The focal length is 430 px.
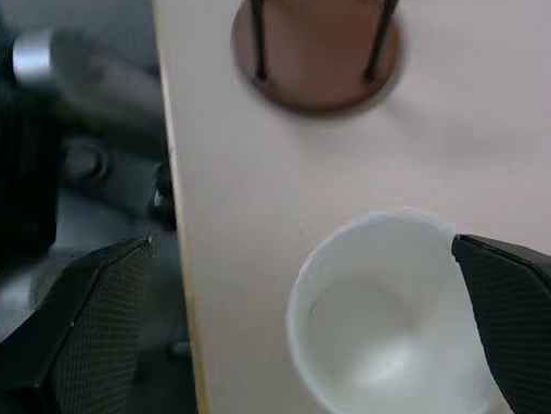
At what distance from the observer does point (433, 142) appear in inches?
9.56

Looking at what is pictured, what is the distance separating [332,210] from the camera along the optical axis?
0.765 feet

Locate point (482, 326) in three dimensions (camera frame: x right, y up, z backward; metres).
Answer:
(0.045, -0.026, -0.095)

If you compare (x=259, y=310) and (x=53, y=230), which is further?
(x=53, y=230)

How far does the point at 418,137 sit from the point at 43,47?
0.346 meters

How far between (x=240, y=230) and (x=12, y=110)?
254mm

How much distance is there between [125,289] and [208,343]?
14.3 centimetres

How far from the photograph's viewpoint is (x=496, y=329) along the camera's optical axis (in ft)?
0.289

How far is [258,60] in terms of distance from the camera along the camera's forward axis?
0.245 meters

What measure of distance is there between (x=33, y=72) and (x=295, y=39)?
0.876 ft

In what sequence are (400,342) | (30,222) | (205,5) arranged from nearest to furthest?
(400,342), (205,5), (30,222)

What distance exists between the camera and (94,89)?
421mm

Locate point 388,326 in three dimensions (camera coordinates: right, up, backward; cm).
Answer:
(5.6, -5.9, -21.3)

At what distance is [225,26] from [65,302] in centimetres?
24.2

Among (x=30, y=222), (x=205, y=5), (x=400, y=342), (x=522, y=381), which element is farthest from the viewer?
(x=30, y=222)

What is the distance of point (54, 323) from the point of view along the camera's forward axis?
6.3cm

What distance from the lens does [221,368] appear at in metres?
0.212

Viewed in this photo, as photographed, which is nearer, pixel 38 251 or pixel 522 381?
pixel 522 381

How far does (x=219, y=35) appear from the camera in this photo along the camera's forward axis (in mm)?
269

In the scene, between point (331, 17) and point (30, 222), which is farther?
point (30, 222)

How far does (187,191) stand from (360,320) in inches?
4.55

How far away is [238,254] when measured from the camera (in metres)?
0.228

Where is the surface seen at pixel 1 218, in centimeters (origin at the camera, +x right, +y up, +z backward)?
(-21.9, -1.0, -33.2)
